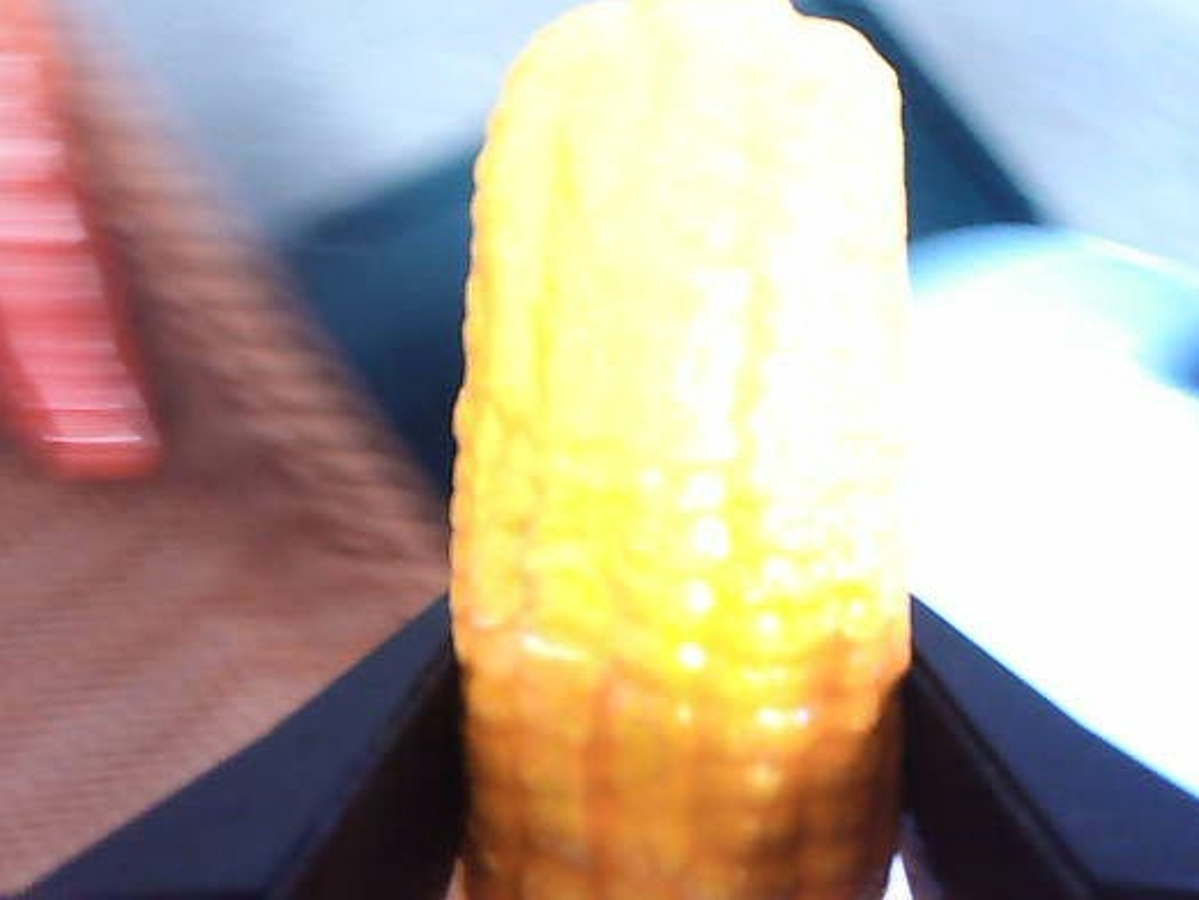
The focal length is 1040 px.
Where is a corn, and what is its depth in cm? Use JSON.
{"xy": [682, 461], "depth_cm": 8.5}
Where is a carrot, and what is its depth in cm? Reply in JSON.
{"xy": [26, 233], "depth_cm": 28.0}
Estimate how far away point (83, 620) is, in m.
0.28
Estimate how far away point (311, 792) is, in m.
0.08
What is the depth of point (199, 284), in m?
0.29
